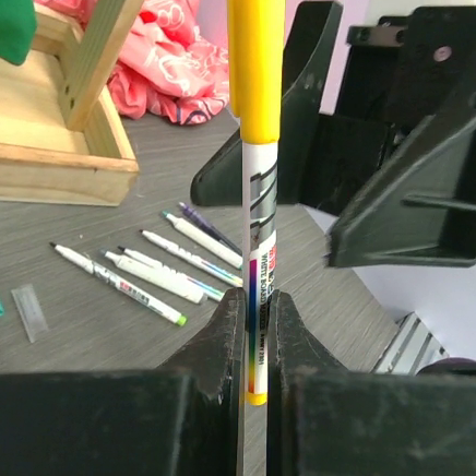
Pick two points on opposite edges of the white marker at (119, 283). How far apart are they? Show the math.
True size ≈ 13.2 cm
Edge pixels: (52, 243), (184, 322)
Size in the image = √((184 - 52)² + (322 - 243)²) = 154 px
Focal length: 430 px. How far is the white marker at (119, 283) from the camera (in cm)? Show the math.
Distance = focal length · true size / size in the image = 430 · 13.2 / 154 = 36.9 cm
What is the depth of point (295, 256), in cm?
58.2
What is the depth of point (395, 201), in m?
0.141
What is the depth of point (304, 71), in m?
0.193
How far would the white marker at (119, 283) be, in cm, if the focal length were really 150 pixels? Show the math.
Distance = focal length · true size / size in the image = 150 · 13.2 / 154 = 12.9 cm
